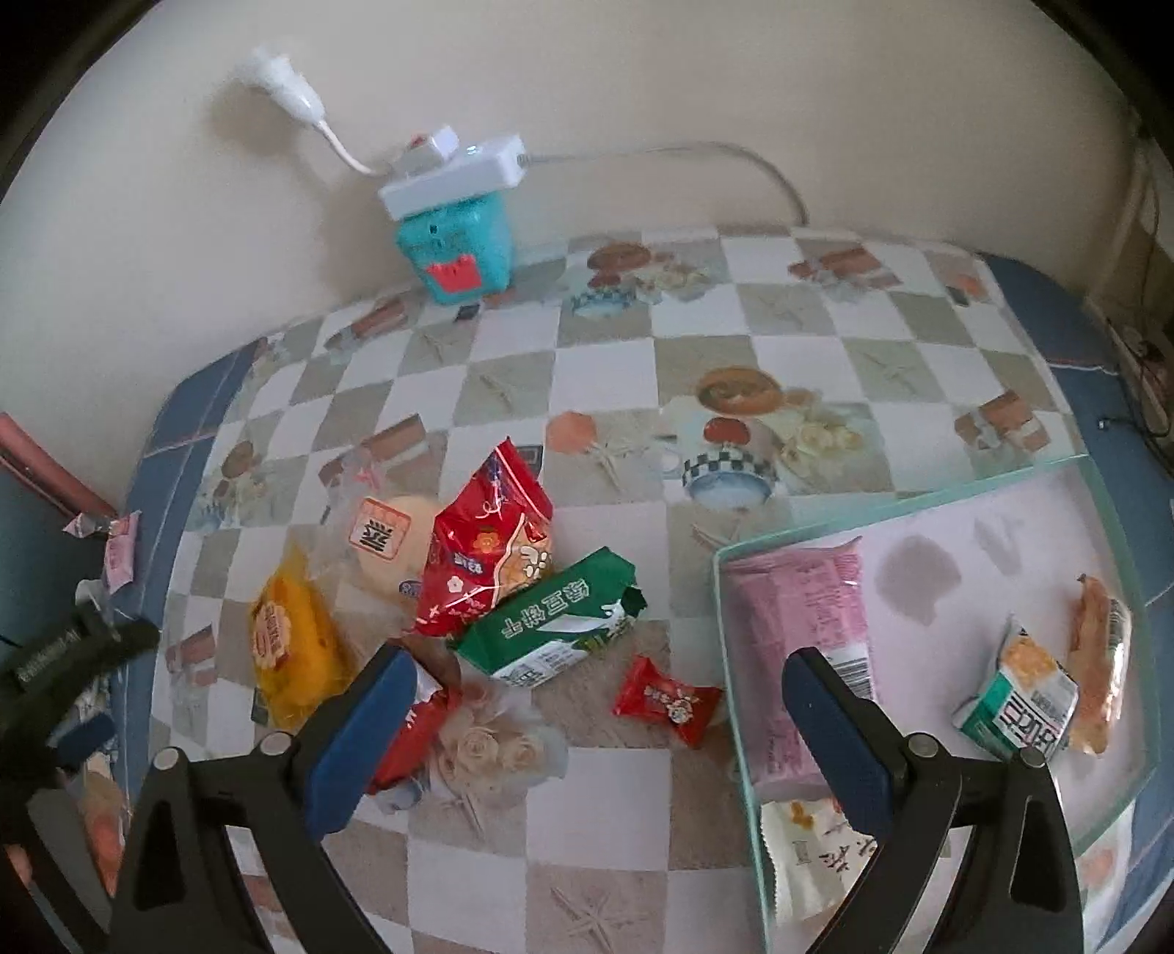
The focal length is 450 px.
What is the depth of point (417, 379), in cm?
31.4
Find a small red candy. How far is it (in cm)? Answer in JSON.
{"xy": [668, 700], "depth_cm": 17.8}
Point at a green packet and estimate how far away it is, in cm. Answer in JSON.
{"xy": [557, 630], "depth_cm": 17.4}
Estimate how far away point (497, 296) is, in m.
0.343
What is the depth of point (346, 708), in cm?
7.6
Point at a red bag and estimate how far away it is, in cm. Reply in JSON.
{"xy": [487, 543], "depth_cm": 18.1}
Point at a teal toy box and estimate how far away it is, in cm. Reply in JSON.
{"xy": [456, 249], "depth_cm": 29.3}
